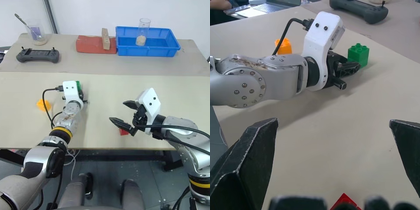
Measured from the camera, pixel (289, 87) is two hundred forty-one millimetres away.
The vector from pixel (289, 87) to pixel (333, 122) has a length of eighty millimetres.
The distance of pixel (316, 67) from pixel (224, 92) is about one hundred twenty-nine millimetres.
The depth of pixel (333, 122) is two hundred fifty-two millimetres.
